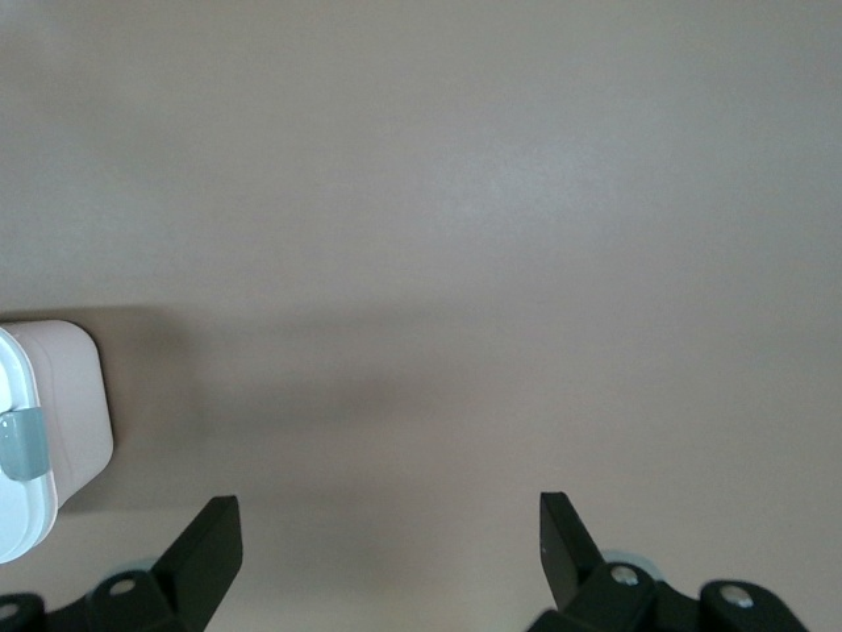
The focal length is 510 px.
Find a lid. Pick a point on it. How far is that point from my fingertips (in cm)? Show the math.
Where the fingertips would meet: pixel (390, 503), depth ≈ 16.4 cm
Lid: pixel (28, 486), depth ≈ 47.2 cm
Ahead = object depth − fingertip depth = 47.2 − 16.4 = 30.8 cm
Right of the fingertips ≈ -36.0 cm
Down from the fingertips ≈ 9.8 cm
Straight-line distance = √(ahead² + right² + down²) = √(30.8² + (-36.0)² + 9.8²) = 48.4 cm
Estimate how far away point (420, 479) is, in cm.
61.7
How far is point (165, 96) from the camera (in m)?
0.56
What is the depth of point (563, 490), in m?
0.61
